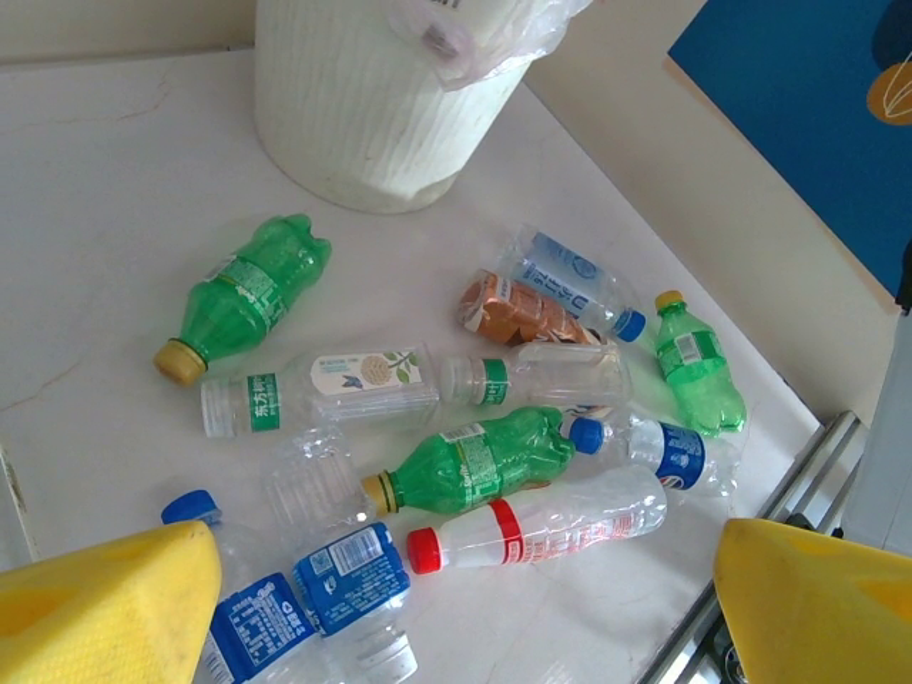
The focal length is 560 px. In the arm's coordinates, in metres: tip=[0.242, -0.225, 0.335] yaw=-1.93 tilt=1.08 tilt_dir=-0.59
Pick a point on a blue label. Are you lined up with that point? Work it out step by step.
Blue label: pixel (356, 573)
Going straight down, the gripper lands at: (276, 656)
Error right in the picture ≈ 0.038 m
Error up in the picture ≈ 0.044 m
Picture right, in the arm's axes = (cos(yaw), sin(yaw)) = (cos(-1.93), sin(-1.93)) = (-0.352, -0.936)
Picture up, in the arm's axes = (-sin(yaw), cos(yaw)) = (0.936, -0.352)
Move = error right * picture right + error up * picture up = 0.038 * (-0.352, -0.936) + 0.044 * (0.936, -0.352) = (0.028, -0.051) m
New position = tip + move = (0.242, -0.225) + (0.028, -0.051) = (0.270, -0.276) m
Length of the move = sqrt(0.028^2 + (-0.051)^2) = 0.058 m
Lined up (within 0.02 m)? 0.058 >= 0.02, so no
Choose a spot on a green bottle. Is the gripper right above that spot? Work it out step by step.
Green bottle: pixel (254, 285)
Going straight down, the gripper lands at: (276, 656)
Error right in the picture ≈ -0.056 m
Error up in the picture ≈ 0.228 m
Picture right, in the arm's axes = (cos(yaw), sin(yaw)) = (cos(-1.93), sin(-1.93)) = (-0.352, -0.936)
Picture up, in the arm's axes = (-sin(yaw), cos(yaw)) = (0.936, -0.352)
Move = error right * picture right + error up * picture up = -0.056 * (-0.352, -0.936) + 0.228 * (0.936, -0.352) = (0.233, -0.028) m
New position = tip + move = (0.242, -0.225) + (0.233, -0.028) = (0.475, -0.253) m
Length of the move = sqrt(0.233^2 + (-0.028)^2) = 0.235 m
Lined up (within 0.02 m)? 0.235 >= 0.02, so no
